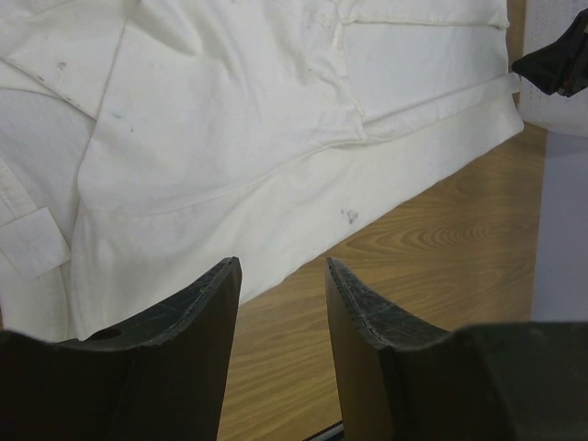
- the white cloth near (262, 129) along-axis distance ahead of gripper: 139mm
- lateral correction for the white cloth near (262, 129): Left
